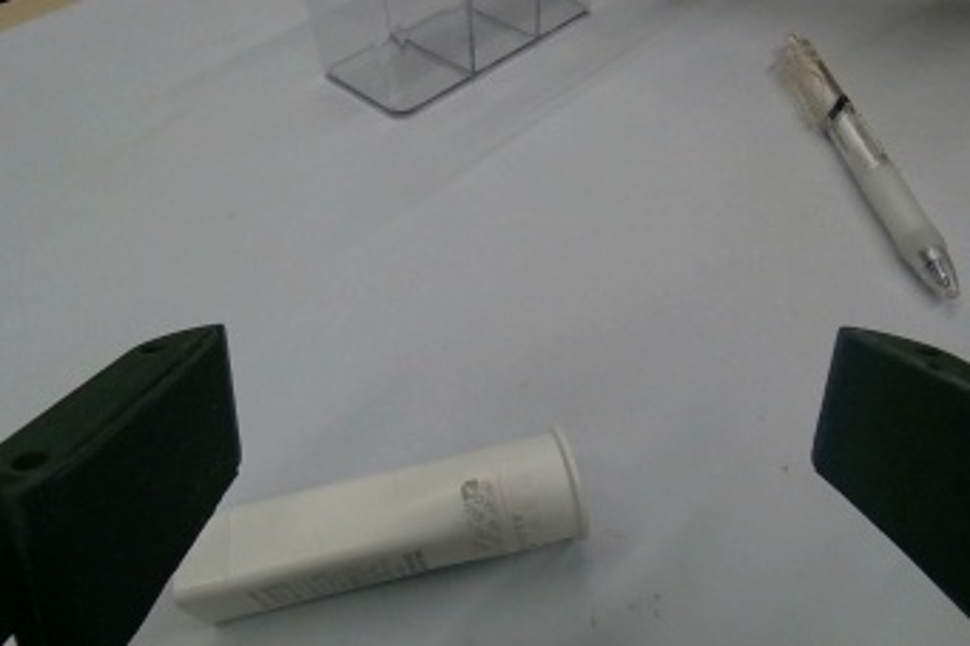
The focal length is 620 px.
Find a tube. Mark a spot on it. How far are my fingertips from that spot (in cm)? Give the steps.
Where the fingertips would meet: at (533, 383), depth ~ 11.4 cm
Tube: at (405, 525), depth ~ 13.1 cm
Forward = object depth - fingertip depth = 13.1 - 11.4 = 1.7 cm
Right of the fingertips ~ -2.6 cm
Down from the fingertips ~ 3.1 cm
Total distance = sqrt(forward**2 + right**2 + down**2) = sqrt(1.7**2 + (-2.6)**2 + 3.1**2) = 4.4 cm
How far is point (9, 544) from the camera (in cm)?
5.6
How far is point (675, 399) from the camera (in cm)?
17.1
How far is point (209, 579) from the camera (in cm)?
12.9
